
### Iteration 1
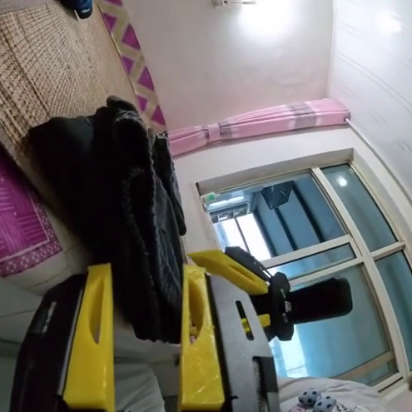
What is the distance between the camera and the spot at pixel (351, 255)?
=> about 1.79 m
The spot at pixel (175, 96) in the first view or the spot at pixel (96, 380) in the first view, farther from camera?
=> the spot at pixel (175, 96) in the first view
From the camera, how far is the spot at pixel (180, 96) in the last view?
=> about 2.14 m

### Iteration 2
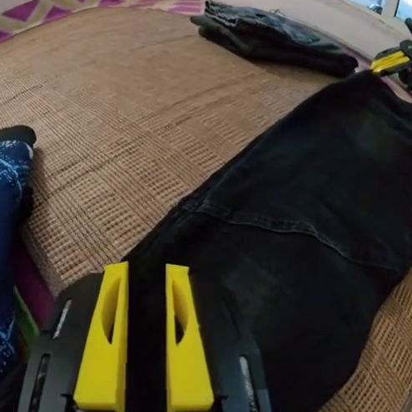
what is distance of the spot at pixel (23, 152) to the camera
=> about 0.19 m
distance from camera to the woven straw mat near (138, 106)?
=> about 0.31 m
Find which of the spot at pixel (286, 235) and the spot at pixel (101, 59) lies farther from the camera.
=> the spot at pixel (101, 59)
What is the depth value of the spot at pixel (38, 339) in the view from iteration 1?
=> about 0.06 m
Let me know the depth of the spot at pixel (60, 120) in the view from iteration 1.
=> about 0.14 m
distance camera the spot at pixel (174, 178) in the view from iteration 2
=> about 0.23 m
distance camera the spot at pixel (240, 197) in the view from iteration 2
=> about 0.21 m
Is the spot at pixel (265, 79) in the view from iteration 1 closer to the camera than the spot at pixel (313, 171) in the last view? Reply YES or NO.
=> NO
